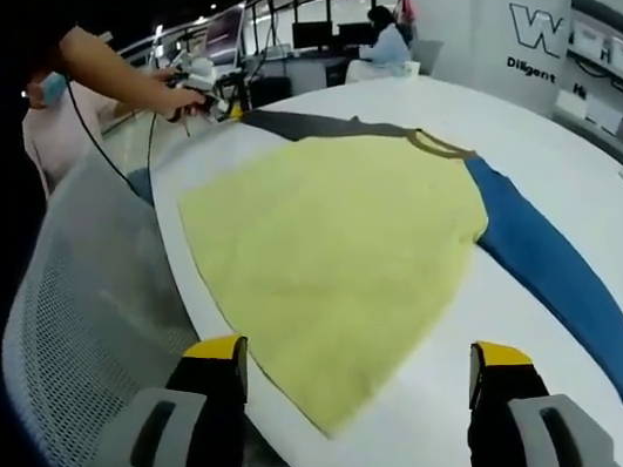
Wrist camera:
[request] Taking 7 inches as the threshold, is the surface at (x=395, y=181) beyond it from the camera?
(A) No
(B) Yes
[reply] (B)
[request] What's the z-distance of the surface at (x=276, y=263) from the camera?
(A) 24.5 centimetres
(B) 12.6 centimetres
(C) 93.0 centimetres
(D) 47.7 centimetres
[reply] (A)
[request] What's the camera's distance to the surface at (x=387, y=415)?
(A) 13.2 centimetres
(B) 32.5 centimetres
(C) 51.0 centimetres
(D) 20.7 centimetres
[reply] (A)
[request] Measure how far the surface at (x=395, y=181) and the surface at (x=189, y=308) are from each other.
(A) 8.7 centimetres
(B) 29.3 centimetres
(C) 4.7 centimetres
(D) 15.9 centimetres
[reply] (B)
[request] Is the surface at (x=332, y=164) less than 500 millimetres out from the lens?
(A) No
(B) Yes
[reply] (B)
